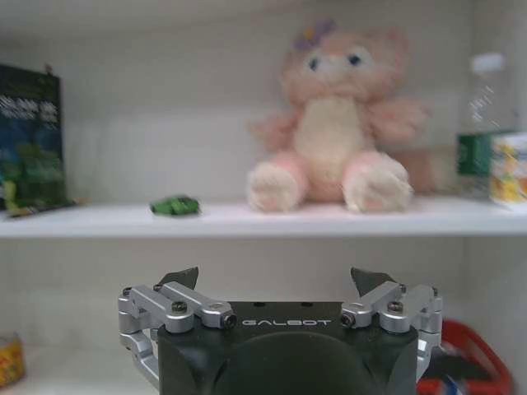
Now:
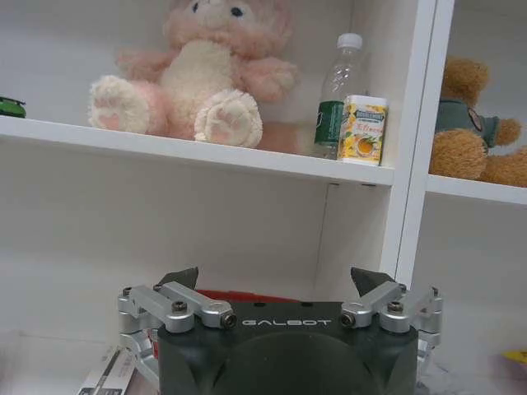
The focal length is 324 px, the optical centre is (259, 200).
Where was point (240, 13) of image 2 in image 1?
[357, 59]
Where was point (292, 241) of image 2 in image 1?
[434, 260]
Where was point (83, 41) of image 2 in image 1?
[210, 110]
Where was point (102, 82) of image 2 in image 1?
[259, 173]
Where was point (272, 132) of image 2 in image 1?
[402, 163]
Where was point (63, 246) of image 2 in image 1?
[224, 285]
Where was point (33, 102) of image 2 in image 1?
[181, 170]
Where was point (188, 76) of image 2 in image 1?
[321, 138]
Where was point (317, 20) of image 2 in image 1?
[432, 30]
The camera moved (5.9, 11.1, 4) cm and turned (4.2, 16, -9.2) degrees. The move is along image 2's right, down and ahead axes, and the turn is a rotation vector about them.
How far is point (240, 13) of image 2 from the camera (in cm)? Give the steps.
Match in image 1: (357, 59)
Lens distortion: small
Corrected for the turn = (357, 59) rotated by (-4.2, -16, 9.2) degrees = (280, 102)
Disparity in y = 102 - 13 = 89 px
Pixels from centre = 102 - 200 = -98 px
Depth = (focal length × move down - pixels from centre × move ahead) / disparity = (324 × 11.1 - (-98) × 4) / 89 = (3596.4 - (-392)) / 89 = 3988.4 / 89 = 44.8 cm
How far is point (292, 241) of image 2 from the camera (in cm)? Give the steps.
Match in image 1: (434, 260)
Lens distortion: small
Corrected for the turn = (434, 260) rotated by (-4.2, -16, 9.2) degrees = (320, 296)
Disparity in y = 296 - 241 = 55 px
Pixels from centre = 296 - 200 = 96 px
Depth = (focal length × move down - pixels from centre × move ahead) / disparity = (324 × 11.1 - 96 × 4) / 55 = (3596.4 - 384) / 55 = 3212.4 / 55 = 58.4 cm
